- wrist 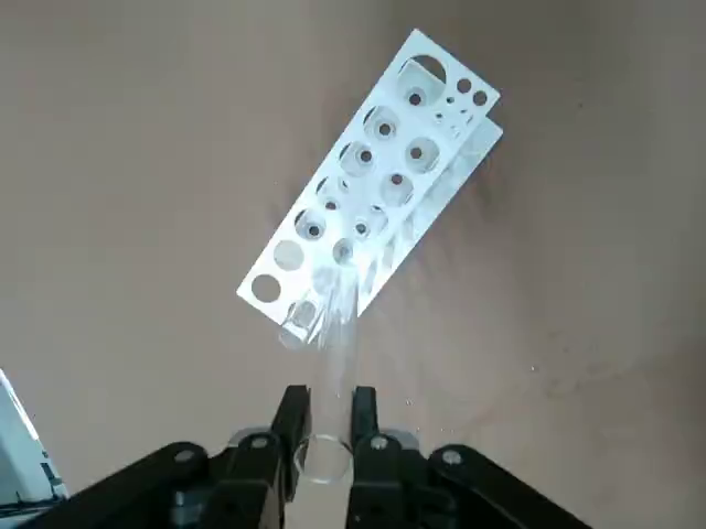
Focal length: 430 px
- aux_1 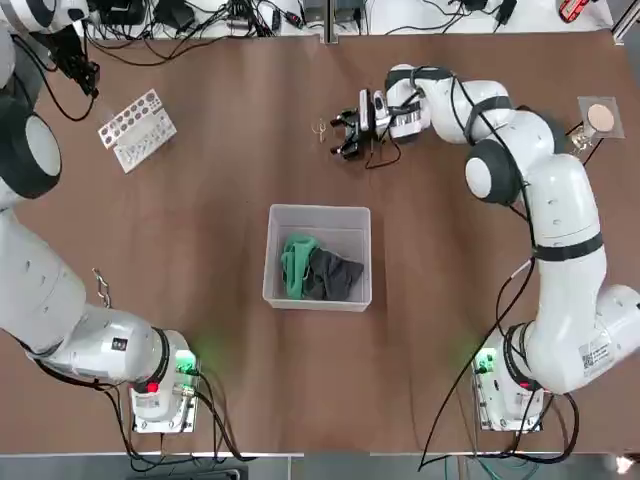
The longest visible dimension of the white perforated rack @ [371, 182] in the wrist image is 22.2 cm.
